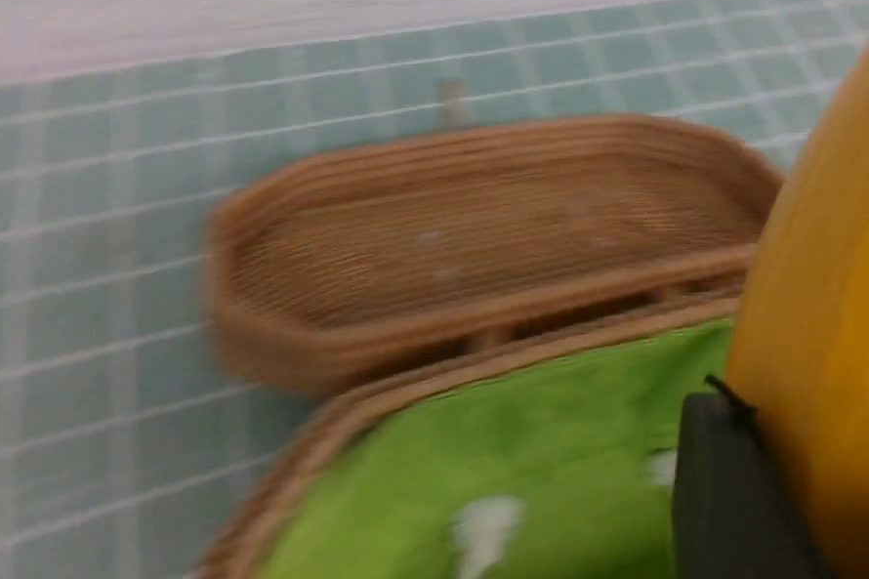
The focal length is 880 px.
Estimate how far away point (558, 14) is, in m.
0.643
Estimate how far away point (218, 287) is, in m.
0.390
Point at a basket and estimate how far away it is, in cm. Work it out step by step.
Pixel: (413, 250)
Edge pixels: (210, 306), (760, 156)
Span in the image = sqrt((760 - 210)^2 + (306 - 156)^2) = 570 px
Physical span: about 29.4 cm
Depth = focal length * physical span / span in the image = 880 * 29.4 / 570 = 45.4 cm
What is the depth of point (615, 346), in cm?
32.2
